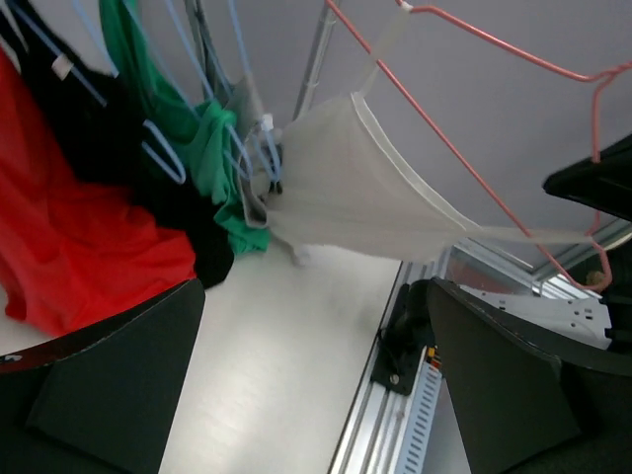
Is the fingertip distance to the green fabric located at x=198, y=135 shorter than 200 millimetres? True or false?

False.

